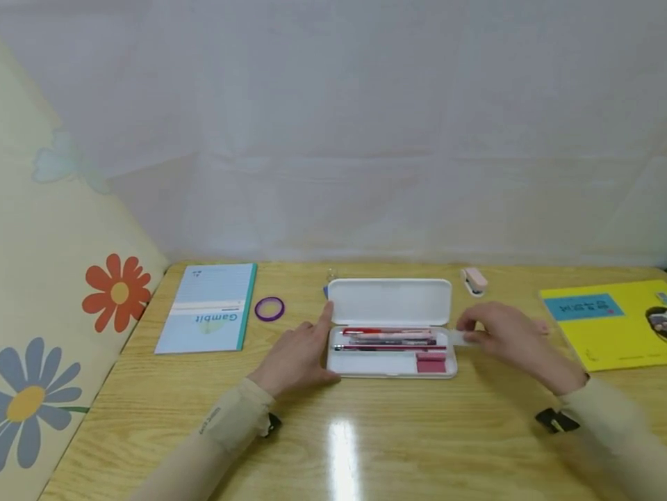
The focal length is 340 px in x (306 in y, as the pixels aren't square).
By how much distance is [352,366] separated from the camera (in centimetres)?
53.2

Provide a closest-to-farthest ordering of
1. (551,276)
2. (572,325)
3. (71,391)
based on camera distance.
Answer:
1. (71,391)
2. (572,325)
3. (551,276)

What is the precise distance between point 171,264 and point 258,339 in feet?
0.886

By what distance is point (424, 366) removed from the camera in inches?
20.91

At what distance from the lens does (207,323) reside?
60.4cm

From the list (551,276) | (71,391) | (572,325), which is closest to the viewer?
(71,391)

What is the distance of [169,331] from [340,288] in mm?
312

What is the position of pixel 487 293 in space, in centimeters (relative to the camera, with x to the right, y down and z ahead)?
(29.0, 8.9, 63.1)

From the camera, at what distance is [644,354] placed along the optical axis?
0.522 m

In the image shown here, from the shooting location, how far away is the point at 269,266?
0.710 metres

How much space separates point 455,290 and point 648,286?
339mm

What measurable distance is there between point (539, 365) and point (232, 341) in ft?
1.491

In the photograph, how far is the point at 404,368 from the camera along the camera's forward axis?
1.739 feet

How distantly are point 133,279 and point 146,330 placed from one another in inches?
4.09

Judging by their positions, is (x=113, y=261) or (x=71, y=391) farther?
(x=113, y=261)

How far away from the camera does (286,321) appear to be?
1.992ft

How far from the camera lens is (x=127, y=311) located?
0.602 meters

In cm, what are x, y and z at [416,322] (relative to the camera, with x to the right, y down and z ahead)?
(14.3, 13.5, 57.8)

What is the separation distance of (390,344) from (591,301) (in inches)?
14.75

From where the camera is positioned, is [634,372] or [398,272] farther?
[398,272]

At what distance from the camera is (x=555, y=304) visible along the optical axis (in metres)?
0.599

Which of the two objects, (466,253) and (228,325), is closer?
(228,325)

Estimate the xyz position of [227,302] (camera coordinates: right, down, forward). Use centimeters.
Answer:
(-19.7, 10.6, 63.6)
